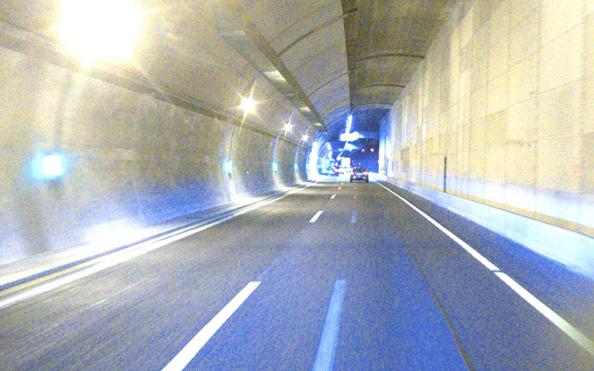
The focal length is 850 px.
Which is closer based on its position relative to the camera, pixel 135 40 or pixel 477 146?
pixel 135 40

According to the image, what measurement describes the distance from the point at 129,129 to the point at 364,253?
25.1ft

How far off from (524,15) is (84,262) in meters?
12.7

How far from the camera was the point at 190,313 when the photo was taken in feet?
29.6

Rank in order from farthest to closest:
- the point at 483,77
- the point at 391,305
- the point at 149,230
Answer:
the point at 483,77 > the point at 149,230 > the point at 391,305

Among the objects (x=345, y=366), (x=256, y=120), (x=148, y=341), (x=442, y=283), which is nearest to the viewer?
(x=345, y=366)

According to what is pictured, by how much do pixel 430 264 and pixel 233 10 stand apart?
34.6 feet

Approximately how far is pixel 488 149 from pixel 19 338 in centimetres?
2069

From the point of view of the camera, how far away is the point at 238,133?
122 feet

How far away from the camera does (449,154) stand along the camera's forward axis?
38.7 metres

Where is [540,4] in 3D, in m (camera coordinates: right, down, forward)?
(5.59, -3.97, 19.10)

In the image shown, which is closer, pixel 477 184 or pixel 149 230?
pixel 149 230

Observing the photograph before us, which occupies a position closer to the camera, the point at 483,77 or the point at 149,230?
the point at 149,230

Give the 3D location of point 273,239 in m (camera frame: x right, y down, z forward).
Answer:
(-0.47, 1.07, 17.87)

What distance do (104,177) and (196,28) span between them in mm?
5207

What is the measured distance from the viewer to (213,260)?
13915mm

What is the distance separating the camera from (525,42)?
2083cm

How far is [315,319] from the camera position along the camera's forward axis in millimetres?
8501

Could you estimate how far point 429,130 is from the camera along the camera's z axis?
49653 millimetres

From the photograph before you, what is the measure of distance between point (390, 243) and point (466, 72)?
1755 cm

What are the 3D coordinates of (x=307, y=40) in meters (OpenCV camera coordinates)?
(0.44, -5.67, 35.15)

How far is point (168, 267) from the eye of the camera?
13112 millimetres

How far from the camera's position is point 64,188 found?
51.9 feet
